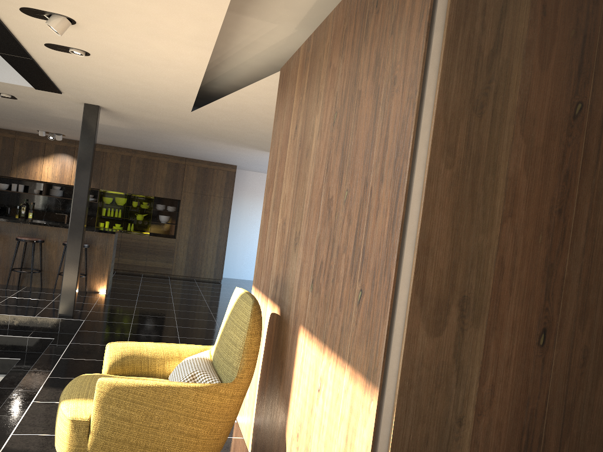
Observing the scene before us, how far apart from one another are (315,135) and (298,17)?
55.5 inches

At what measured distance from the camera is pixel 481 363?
181cm

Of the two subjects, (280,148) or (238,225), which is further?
(238,225)

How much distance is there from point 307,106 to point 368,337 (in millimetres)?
1666

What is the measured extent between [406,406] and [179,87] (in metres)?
4.15

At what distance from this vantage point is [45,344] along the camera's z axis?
6.15 m

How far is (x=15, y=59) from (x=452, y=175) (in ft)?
14.7

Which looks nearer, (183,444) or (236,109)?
(183,444)

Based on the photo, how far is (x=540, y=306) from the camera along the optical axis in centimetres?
186

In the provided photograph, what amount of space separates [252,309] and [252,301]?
0.18 feet

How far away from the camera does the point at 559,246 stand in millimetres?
1868

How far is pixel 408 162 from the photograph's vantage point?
1.71m

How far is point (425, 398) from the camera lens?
5.76ft

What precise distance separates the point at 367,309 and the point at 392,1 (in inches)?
46.5

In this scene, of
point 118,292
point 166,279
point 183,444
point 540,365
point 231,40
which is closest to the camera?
point 540,365

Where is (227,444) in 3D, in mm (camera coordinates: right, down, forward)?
(-498, 1423, 3521)

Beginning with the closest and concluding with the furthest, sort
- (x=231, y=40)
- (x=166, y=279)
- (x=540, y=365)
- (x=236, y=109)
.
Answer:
1. (x=540, y=365)
2. (x=231, y=40)
3. (x=236, y=109)
4. (x=166, y=279)

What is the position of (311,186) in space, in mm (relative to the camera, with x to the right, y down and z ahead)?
(52, -246, 2778)

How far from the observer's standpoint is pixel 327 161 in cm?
255

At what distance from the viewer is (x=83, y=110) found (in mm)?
6535

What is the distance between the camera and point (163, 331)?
255 inches

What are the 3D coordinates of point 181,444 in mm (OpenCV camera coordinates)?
(-595, 1051, 2594)

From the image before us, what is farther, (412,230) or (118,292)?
(118,292)
